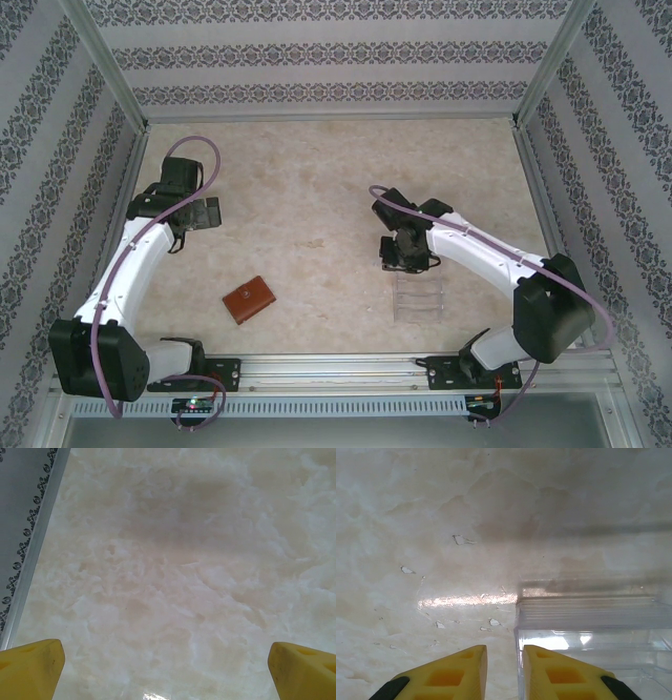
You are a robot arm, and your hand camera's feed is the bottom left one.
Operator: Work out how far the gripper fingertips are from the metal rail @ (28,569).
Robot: 0.318m
